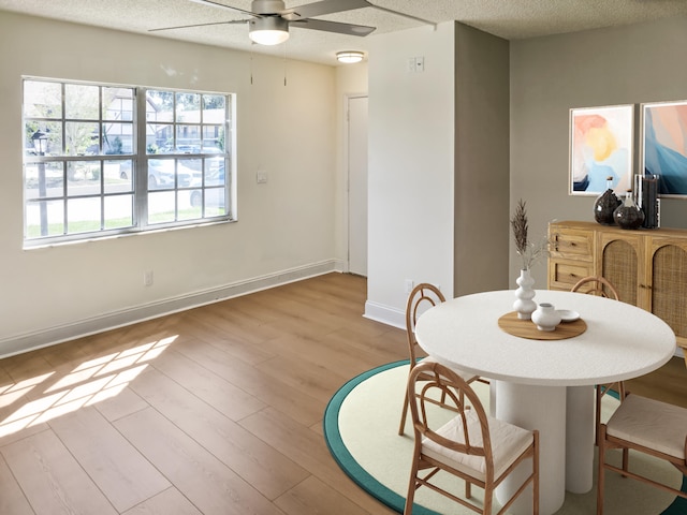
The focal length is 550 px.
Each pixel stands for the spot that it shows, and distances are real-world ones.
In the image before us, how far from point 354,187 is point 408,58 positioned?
2227mm

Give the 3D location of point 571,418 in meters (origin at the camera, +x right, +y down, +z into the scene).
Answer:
(1.00, 0.70, 2.41)

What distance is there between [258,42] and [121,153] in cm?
246

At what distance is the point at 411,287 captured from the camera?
15.1 feet

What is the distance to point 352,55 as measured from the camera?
539 cm

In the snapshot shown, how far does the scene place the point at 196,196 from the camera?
5.34 meters

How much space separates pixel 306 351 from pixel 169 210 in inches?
79.5

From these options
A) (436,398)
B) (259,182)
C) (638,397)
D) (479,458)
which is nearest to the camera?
(479,458)

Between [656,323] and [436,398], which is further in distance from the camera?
[436,398]

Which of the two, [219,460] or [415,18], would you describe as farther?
[415,18]

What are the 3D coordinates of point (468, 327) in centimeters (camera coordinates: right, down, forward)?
(55, 31, 244)

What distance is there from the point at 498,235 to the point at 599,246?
102 cm

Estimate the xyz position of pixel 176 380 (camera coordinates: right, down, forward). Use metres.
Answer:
(-1.10, 0.81, 3.65)

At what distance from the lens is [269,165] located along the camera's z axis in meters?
5.85

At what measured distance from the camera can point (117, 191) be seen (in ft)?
15.5

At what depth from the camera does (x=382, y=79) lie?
459 centimetres

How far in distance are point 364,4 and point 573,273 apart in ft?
8.30

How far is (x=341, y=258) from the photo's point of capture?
667 cm

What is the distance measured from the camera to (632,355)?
208 cm

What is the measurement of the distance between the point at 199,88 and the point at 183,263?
1621 millimetres

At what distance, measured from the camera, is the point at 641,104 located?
13.3ft

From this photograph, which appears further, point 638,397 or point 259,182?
point 259,182

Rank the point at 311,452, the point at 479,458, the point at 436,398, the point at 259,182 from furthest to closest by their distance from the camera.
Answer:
the point at 259,182 > the point at 436,398 > the point at 311,452 > the point at 479,458
